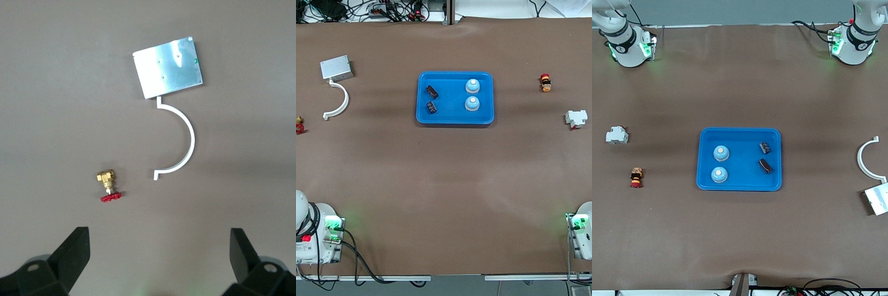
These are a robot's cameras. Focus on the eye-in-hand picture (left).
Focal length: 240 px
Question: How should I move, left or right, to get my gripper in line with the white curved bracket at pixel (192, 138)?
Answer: Right

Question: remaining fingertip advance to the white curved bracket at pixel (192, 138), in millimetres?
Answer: About 397 mm

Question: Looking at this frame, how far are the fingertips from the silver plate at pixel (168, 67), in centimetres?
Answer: About 42 cm

